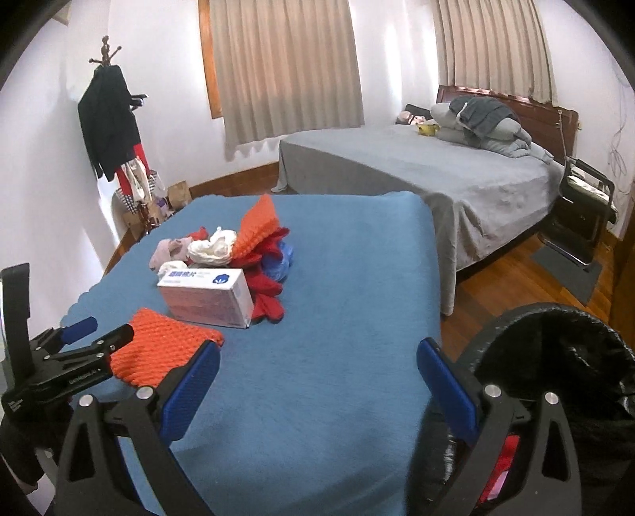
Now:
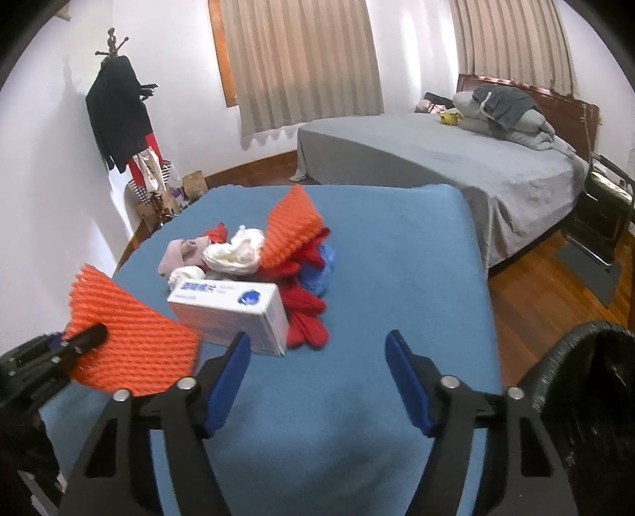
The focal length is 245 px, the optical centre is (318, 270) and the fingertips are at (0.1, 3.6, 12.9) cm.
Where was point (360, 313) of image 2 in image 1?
[312, 295]
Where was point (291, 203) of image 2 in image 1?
[259, 208]
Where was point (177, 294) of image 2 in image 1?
[165, 280]
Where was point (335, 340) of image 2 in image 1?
[290, 316]
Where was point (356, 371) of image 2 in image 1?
[305, 339]
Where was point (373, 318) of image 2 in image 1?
[323, 299]
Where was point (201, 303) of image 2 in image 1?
[184, 284]
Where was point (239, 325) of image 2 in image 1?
[213, 301]
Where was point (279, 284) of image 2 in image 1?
[245, 270]
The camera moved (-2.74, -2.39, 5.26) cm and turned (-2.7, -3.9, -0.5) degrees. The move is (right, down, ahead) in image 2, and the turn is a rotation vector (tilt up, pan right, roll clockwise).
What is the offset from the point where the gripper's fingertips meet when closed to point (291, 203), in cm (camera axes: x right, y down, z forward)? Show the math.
Match in image 1: (259, 208)
Lens distortion: too large to triangulate
Depth ≈ 25.4 cm
Right of the camera ≈ -2.9 cm
Down from the camera ≈ -7.2 cm
Offset = (right, down, depth) - fingertips = (-2.9, -7.2, 25.4) - (0.1, 3.6, 12.9) = (-3.0, -10.8, 12.5) cm
Between the fingers? no
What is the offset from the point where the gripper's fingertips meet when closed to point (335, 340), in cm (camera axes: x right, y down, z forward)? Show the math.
Match in image 1: (290, 316)
Lens distortion: small
Corrected for the turn = (290, 316) rotated by (2.7, 3.9, 0.5) degrees = (307, 304)
Parallax in y = 304 - 340 = -36 px
Pixels from centre = 304 - 270 = 34 px
Depth = (focal length × move down - pixels from centre × move ahead) / parallax = (245 × (-2.39) - 34 × 5.26) / (-36) = (-585.55 - 178.84) / (-36) = -764.39 / (-36) = 21.2 cm
Right of the camera ≈ 1.5 cm
Down from the camera ≈ 6.3 cm
Offset = (right, down, depth) - fingertips = (1.5, 6.3, 21.2) - (0.1, 3.6, 12.9) = (1.4, 2.7, 8.3) cm
Between the fingers? no
